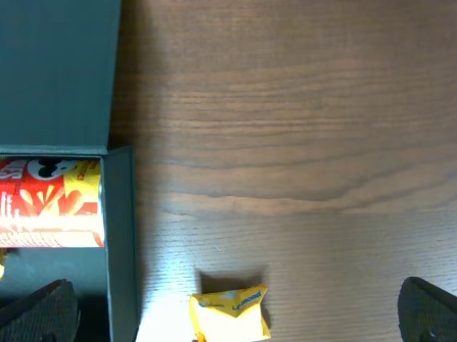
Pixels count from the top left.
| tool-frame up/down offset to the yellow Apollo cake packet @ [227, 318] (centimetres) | 16 down |
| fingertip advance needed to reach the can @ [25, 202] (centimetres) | 12 |
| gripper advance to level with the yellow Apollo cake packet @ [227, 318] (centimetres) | 14 |
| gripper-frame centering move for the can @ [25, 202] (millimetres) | 140 left, then 33 down |
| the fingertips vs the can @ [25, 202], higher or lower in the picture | lower |
